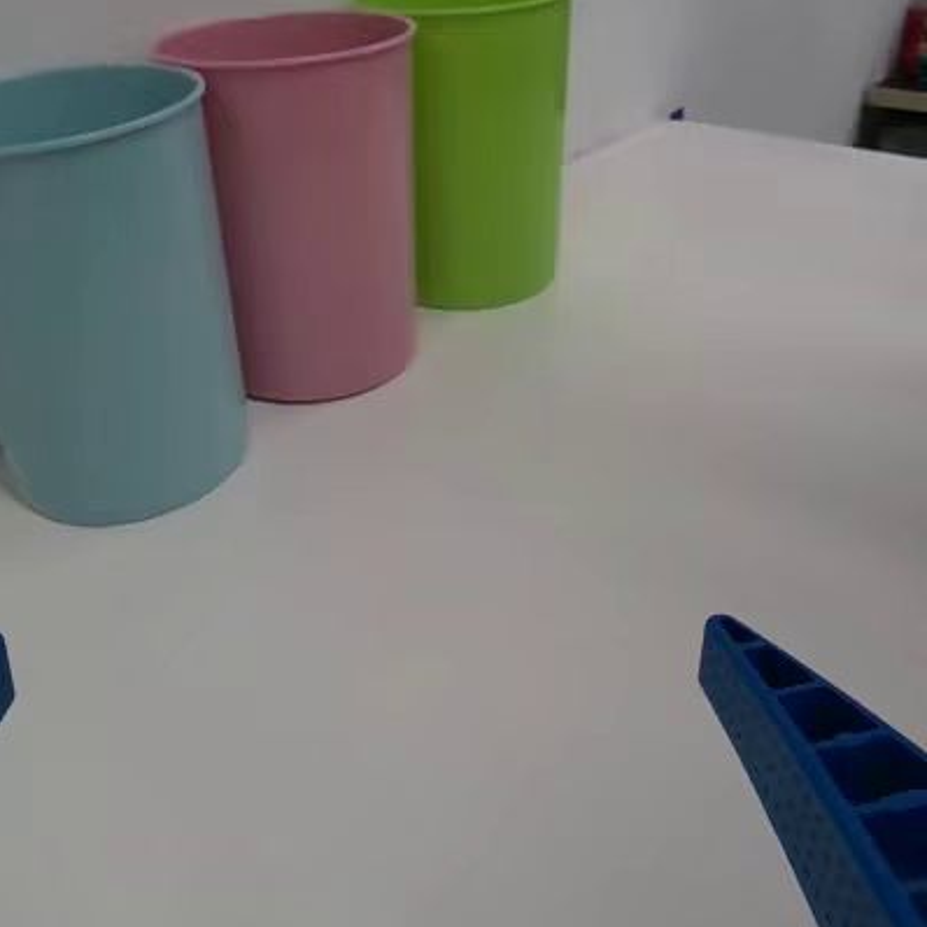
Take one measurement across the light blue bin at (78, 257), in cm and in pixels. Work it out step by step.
Real size ≈ 26.7 cm
Edge pixels: (39, 72), (99, 522)
Size in pixels = √((99 − 39)² + (522 − 72)²) = 454 px
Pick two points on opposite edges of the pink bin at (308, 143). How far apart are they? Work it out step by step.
Real size ≈ 26.4 cm
Edge pixels: (284, 15), (284, 399)
Size in pixels = 399 − 15 = 384 px
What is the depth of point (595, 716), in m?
0.379
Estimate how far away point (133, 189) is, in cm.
44.1
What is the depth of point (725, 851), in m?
0.321
